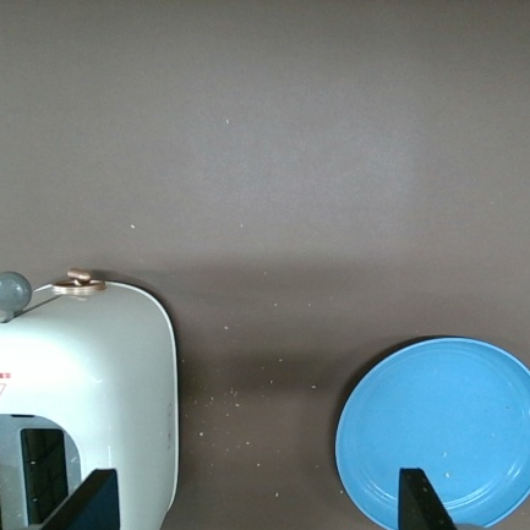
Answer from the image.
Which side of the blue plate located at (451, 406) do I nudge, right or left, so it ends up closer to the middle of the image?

Right.

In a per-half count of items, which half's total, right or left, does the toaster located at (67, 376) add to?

Left.

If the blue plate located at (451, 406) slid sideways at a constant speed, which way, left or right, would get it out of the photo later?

Left.

